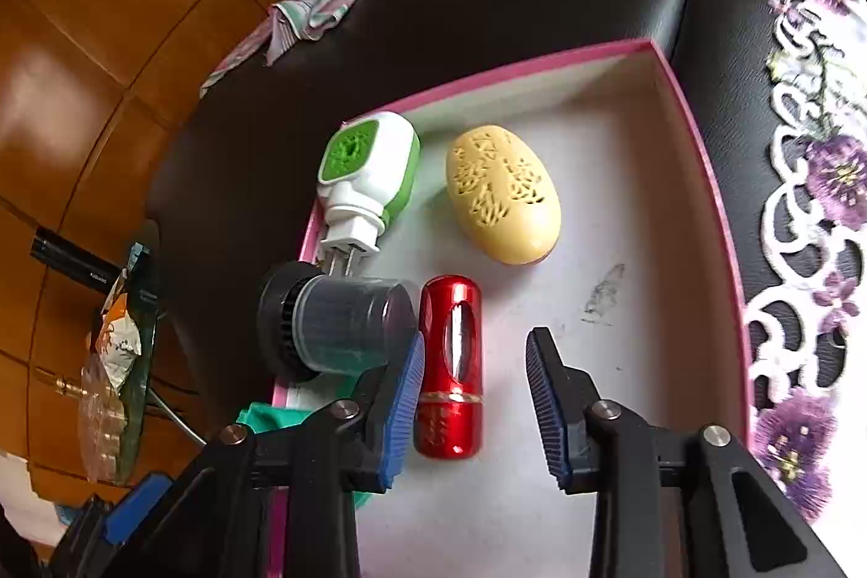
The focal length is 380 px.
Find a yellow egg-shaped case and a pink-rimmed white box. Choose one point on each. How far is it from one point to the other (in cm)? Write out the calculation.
Yellow egg-shaped case: at (504, 194), depth ≈ 15.0 cm
Pink-rimmed white box: at (698, 150), depth ≈ 12.1 cm
Difference in the image plane ≈ 7.3 cm
Depth difference = 15.0 - 12.1 = 2.9 cm
Distance = √(difference in the image plane² + depth difference²) = √(7.3² + 2.9²) = 7.9 cm
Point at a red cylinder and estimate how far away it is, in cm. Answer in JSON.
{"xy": [449, 359], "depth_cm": 13.1}
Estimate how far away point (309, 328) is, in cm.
13.8
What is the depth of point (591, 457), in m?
0.07
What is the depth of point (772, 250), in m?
0.12
